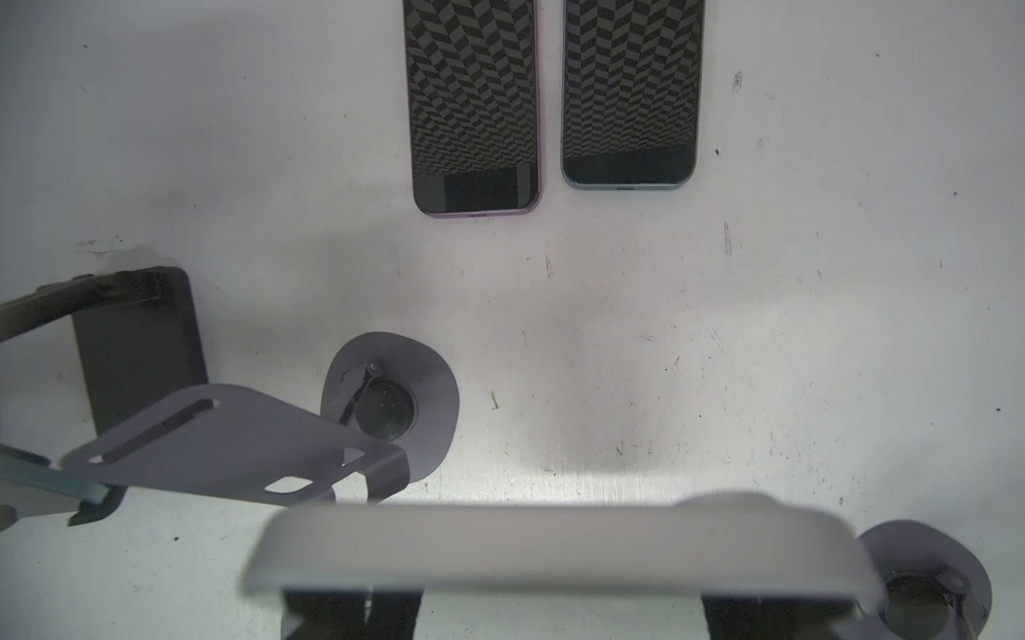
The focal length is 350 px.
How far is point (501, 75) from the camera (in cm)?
19.1
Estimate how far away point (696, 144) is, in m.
0.188
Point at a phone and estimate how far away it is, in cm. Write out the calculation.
Position in the image: (471, 68)
Endpoints: (409, 109), (537, 104)
Span in the image = √((537 − 409)² + (109 − 104)²) = 128 px
Physical span ≈ 7.1 cm
Distance = focal length × physical span ÷ span in the image = 350 × 7.1 ÷ 128 = 19.4 cm
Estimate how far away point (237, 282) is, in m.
0.214
